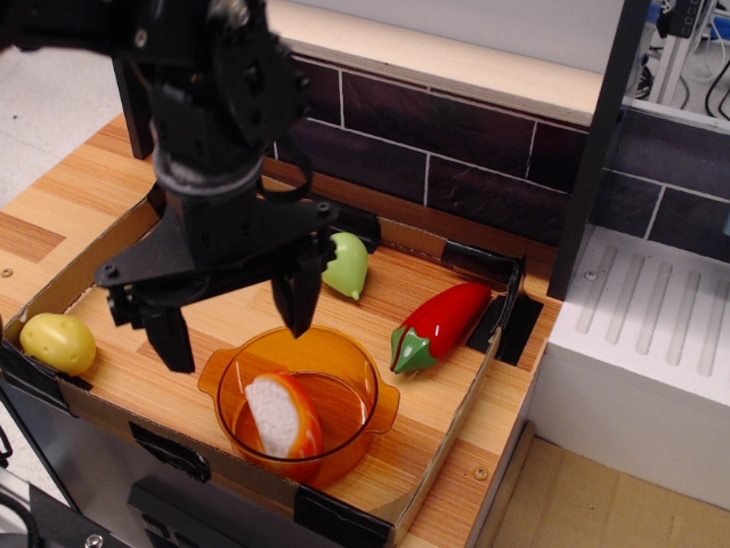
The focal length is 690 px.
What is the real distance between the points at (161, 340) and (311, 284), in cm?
6.8
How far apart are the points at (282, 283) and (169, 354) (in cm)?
6.1
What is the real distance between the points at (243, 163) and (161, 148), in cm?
2.9
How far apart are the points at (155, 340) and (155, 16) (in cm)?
14.9
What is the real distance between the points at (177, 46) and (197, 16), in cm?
1.0
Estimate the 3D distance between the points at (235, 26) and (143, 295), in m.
0.12
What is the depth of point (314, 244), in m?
0.30
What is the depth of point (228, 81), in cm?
20.7
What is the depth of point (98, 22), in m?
0.17
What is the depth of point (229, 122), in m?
0.23
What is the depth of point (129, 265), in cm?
27.5
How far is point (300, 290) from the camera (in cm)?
30.8
